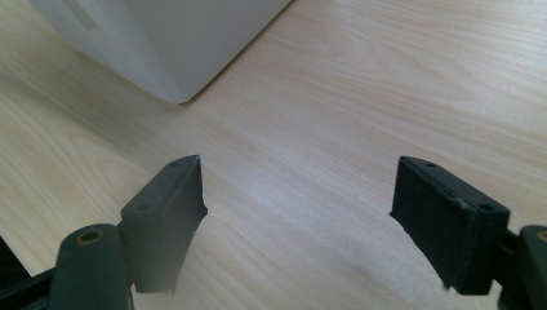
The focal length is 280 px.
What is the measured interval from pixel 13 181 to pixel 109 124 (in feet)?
0.237

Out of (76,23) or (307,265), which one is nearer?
(307,265)

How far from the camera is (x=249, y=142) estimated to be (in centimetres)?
18.5

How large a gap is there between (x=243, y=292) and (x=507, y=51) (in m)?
0.231

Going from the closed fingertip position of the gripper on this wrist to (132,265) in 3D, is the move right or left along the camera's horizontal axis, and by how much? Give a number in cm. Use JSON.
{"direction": "left", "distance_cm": 4.3}

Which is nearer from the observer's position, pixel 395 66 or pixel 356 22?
pixel 395 66

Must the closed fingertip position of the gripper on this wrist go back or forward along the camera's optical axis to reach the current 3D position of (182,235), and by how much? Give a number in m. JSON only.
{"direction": "back", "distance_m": 0.030}

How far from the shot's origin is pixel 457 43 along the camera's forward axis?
20.1 cm

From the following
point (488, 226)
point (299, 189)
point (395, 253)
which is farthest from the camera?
point (299, 189)

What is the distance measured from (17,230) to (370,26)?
0.285 metres

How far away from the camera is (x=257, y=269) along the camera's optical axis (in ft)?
0.479

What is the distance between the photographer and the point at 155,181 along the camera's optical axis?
80 mm

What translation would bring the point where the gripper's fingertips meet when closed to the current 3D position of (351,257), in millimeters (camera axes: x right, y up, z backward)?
(31, -46, -30)

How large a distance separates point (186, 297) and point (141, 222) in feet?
0.321

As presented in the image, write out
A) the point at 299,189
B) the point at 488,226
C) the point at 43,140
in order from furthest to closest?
the point at 43,140, the point at 299,189, the point at 488,226

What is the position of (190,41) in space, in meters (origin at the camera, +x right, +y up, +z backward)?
(-0.053, 0.072, -0.179)

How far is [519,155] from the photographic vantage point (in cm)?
15.6

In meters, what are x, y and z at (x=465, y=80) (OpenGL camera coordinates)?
(0.128, 0.049, -0.185)

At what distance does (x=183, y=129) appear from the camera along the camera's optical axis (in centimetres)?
19.6

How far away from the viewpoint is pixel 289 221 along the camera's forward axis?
0.156 m

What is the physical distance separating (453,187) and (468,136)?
4.42 inches

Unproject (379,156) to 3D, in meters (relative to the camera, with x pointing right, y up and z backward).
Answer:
(0.064, -0.001, -0.167)

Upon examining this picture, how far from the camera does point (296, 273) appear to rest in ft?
0.468

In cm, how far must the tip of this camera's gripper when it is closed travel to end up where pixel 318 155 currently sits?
6.5

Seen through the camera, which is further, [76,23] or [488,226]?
[76,23]

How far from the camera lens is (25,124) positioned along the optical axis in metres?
0.218

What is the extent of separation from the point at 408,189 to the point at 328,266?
6.8 cm
